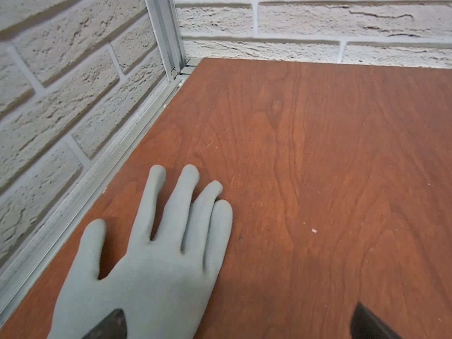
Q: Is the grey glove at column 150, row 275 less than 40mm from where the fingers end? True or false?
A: False
